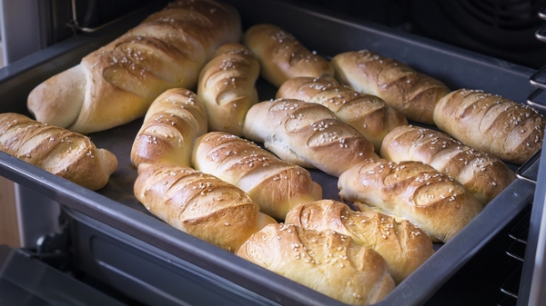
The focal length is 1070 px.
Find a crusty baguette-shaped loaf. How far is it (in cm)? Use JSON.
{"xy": [369, 232], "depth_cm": 100.1}
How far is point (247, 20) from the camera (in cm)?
140.4
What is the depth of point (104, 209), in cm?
99.1
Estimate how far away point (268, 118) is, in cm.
118.3
